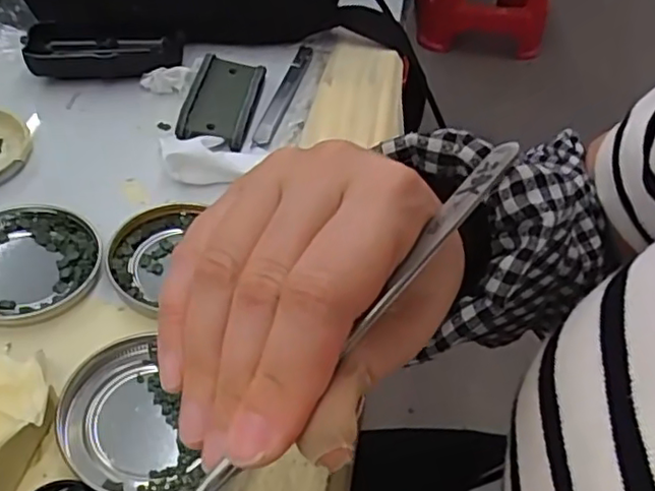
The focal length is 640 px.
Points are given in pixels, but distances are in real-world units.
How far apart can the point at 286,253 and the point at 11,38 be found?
0.422 m

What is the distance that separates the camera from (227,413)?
0.533 feet

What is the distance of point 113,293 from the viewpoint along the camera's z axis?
31.8 cm

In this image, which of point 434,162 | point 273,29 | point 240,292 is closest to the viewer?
point 240,292

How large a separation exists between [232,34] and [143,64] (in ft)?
0.258

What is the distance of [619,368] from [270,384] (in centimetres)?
11.3

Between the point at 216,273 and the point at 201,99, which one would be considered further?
the point at 201,99

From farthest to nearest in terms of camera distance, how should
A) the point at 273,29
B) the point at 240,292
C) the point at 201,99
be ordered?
the point at 273,29
the point at 201,99
the point at 240,292

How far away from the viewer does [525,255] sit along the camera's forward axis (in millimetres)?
239

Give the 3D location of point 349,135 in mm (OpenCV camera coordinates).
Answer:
(14, -76, 452)

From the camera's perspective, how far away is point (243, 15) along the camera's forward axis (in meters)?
0.488

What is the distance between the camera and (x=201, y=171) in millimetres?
384

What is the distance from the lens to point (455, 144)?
0.831 ft

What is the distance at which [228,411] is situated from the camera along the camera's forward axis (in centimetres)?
16.2

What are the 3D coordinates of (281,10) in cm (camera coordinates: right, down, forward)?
(-3.7, -18.2, 49.9)

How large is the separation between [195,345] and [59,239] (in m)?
0.206

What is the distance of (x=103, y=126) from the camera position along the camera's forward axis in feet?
1.394

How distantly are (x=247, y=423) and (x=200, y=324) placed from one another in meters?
0.031

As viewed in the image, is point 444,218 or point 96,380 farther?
point 96,380

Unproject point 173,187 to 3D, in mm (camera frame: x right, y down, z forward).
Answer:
(-94, -35, 383)

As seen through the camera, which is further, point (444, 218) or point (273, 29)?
point (273, 29)

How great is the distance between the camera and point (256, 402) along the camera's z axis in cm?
15.3

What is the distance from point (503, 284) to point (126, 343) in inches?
6.64
